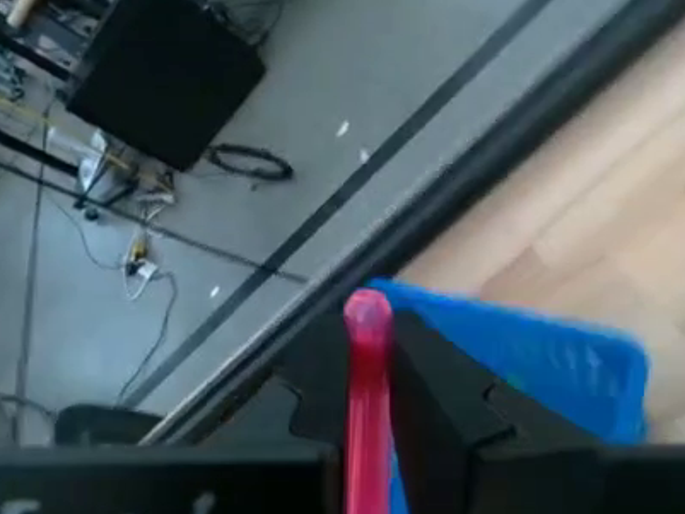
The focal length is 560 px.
<question>Camera distance of point (185,381)? A rough figure will do. Answer in a sentence.</question>
<answer>Point (185,381) sits about 1.9 m away.</answer>
<question>Camera distance of point (17,296)? A rough figure will do. Answer in a sentence.</question>
<answer>Point (17,296) sits about 3.4 m away.</answer>
<question>Camera distance of point (128,289)? A rough figure will do. Answer in a sentence.</question>
<answer>Point (128,289) sits about 2.4 m away.</answer>
<question>Camera distance of point (81,36)? A rough figure will do. Answer in a sentence.</question>
<answer>Point (81,36) sits about 2.3 m away.</answer>
<question>Camera distance of point (33,65)? A rough figure will do. Answer in a sentence.</question>
<answer>Point (33,65) sits about 2.5 m away.</answer>
<question>Camera distance of point (292,91)? A rough figure will do. Answer in a sentence.</question>
<answer>Point (292,91) sits about 2.1 m away.</answer>
<question>Compute the depth of point (217,43) in camera coordinates. A rough figure will do. Tell me briefly.</question>
<answer>About 2.2 m from the camera.</answer>
<question>How much distance lies between point (185,381) and point (33,65), point to point? A rough figure will do. Answer in a sentence.</question>
<answer>They're about 1.7 m apart.</answer>
